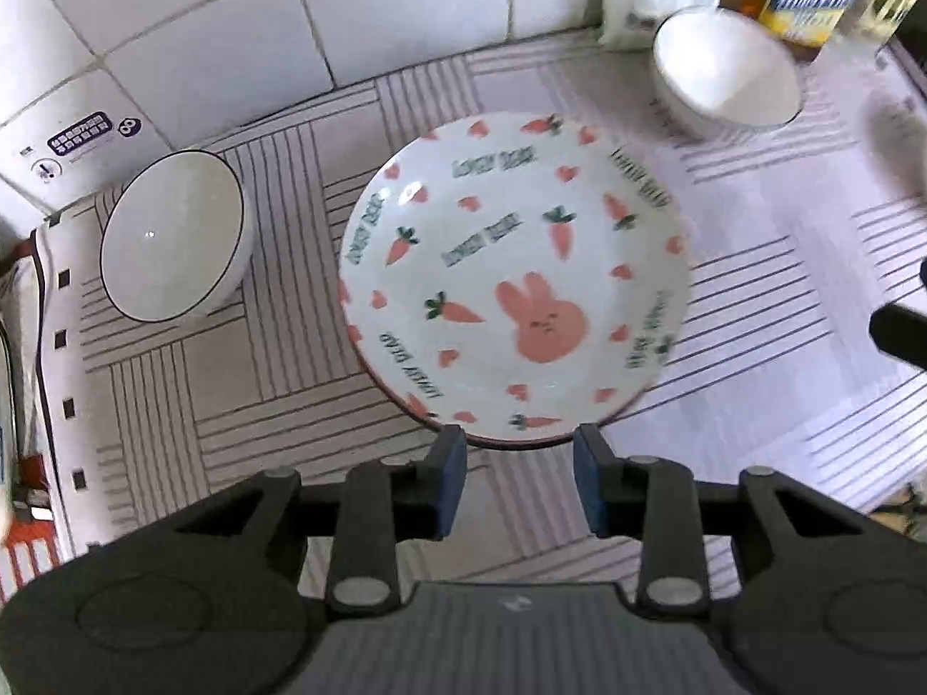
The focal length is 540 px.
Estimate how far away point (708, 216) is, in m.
0.356
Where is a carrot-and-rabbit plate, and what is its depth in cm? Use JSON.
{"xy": [514, 257], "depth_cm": 31.9}
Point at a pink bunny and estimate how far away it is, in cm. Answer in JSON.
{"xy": [553, 328], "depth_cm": 30.7}
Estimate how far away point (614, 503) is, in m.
0.097
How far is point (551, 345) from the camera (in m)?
0.304
